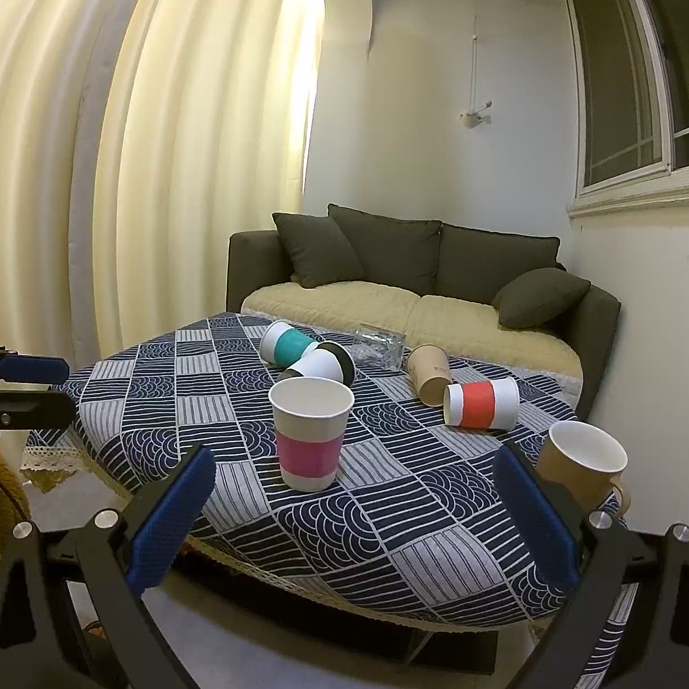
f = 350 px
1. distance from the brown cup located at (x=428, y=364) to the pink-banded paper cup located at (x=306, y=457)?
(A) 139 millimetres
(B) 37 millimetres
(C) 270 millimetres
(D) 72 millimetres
(C)
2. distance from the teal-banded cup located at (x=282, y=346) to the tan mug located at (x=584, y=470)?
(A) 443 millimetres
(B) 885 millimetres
(A)
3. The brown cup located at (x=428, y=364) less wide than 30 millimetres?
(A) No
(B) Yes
(A)
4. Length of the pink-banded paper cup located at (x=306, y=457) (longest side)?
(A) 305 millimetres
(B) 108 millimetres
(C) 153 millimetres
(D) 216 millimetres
(B)
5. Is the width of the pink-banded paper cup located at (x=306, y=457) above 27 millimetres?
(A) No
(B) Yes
(B)
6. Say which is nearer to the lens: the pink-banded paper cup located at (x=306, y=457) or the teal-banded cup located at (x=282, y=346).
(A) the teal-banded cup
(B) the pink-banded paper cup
(B)
